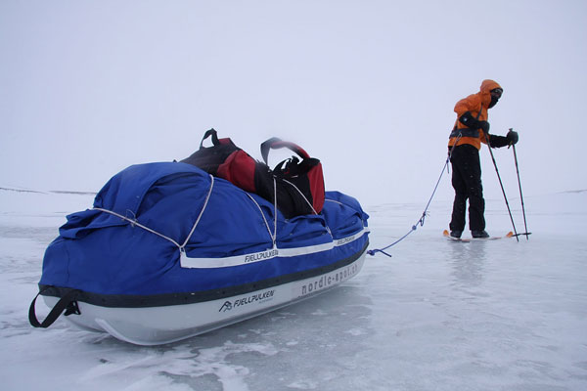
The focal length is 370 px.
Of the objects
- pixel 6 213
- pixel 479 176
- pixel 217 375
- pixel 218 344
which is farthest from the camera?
pixel 6 213

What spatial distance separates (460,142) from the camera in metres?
5.21

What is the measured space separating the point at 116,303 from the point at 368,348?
3.34 feet

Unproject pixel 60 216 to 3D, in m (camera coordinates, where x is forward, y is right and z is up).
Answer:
(11.55, -7.38, -0.66)

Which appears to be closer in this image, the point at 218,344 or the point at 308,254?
the point at 218,344

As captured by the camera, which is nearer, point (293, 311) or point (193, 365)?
point (193, 365)

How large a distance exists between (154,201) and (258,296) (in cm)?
65

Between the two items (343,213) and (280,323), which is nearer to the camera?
(280,323)

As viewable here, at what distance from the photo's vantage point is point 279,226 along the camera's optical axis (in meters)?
1.95

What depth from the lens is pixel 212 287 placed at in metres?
1.53

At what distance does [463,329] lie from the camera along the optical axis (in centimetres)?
174

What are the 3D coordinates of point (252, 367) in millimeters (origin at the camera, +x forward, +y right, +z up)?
(1369, -152, -644)

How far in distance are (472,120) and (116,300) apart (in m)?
4.99

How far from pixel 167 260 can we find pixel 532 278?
2800mm

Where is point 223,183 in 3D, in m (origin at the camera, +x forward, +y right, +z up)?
(1.77, -0.34, 0.06)

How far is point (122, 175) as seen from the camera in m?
1.65

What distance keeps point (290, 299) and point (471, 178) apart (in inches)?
164

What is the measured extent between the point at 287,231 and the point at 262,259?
27 centimetres

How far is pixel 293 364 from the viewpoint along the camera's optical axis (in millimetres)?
1393

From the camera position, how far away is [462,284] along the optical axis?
8.74 feet

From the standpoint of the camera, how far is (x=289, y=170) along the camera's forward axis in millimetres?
2430

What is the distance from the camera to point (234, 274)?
63.3 inches

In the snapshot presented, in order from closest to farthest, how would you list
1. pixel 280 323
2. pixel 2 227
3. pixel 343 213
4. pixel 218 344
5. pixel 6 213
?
pixel 218 344 < pixel 280 323 < pixel 343 213 < pixel 2 227 < pixel 6 213
